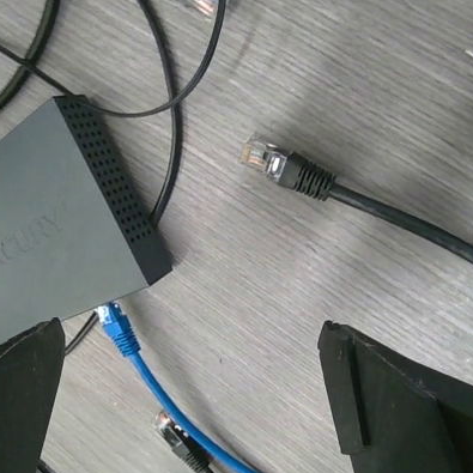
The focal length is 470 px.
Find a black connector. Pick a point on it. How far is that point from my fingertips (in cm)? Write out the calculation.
Where the fingertips would meet: at (191, 334), depth ≈ 14.9 cm
Black connector: at (194, 456), depth ≈ 28.5 cm
Ahead = object depth − fingertip depth = 28.5 − 14.9 = 13.6 cm
Right of the fingertips ≈ -0.1 cm
Down from the fingertips ≈ 9.1 cm
Total distance = √(ahead² + right² + down²) = √(13.6² + (-0.1)² + 9.1²) = 16.4 cm
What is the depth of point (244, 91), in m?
0.21
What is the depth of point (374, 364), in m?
0.11
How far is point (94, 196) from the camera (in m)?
0.23
